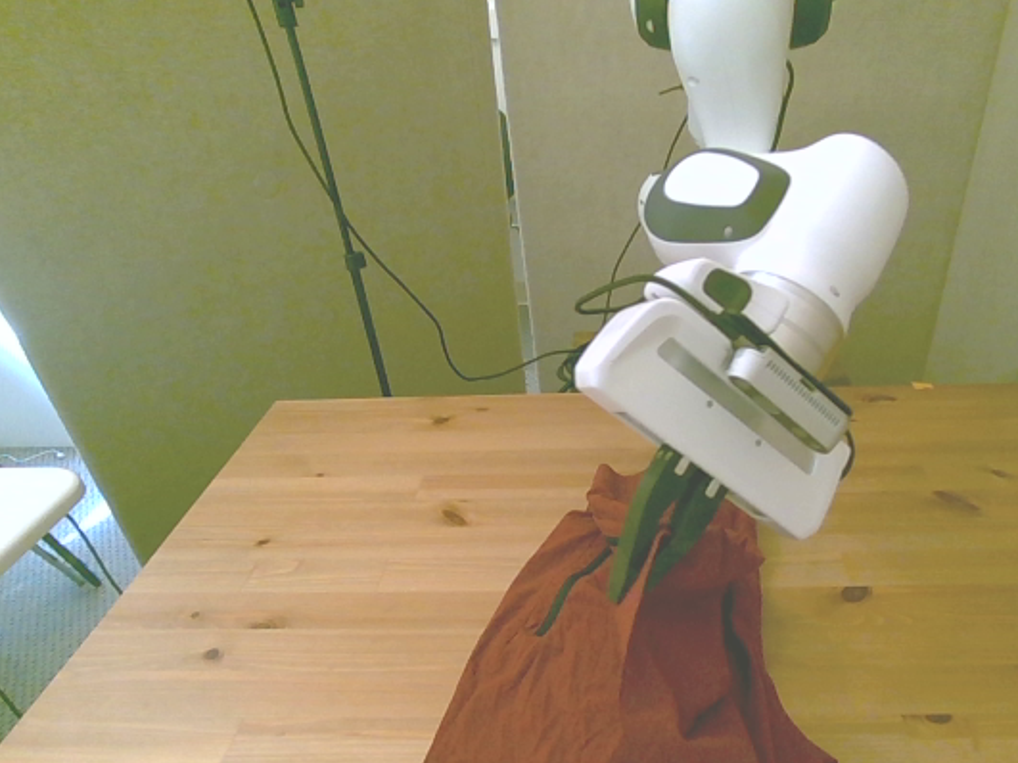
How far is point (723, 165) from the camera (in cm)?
51.9
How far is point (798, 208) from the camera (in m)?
0.495
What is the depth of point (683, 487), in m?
0.484
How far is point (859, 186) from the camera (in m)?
0.491
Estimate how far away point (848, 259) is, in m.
0.486
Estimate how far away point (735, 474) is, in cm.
49.1
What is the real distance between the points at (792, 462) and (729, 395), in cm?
6.7
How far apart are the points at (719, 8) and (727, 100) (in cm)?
7.1
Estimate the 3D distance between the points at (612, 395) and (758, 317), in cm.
10.4
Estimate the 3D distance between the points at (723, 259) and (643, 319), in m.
0.105
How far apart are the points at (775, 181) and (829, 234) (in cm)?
5.7
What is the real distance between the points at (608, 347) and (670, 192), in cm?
15.4
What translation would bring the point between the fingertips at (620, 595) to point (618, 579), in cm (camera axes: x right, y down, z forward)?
-0.1, -1.1, -0.8
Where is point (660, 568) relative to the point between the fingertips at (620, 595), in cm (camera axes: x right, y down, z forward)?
2.6, -1.8, -0.2
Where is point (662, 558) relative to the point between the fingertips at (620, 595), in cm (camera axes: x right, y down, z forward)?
2.7, -2.4, -0.2
